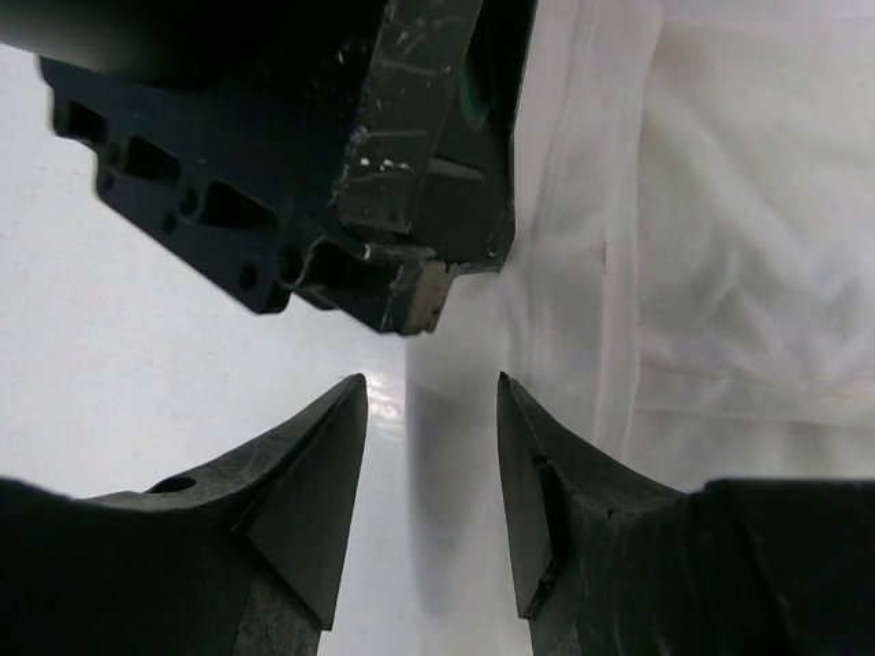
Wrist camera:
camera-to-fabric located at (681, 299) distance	0.158 meters.
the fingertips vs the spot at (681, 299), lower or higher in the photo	Lower.
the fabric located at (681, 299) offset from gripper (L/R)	0.074 meters to the right.
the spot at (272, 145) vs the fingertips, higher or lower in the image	Higher.
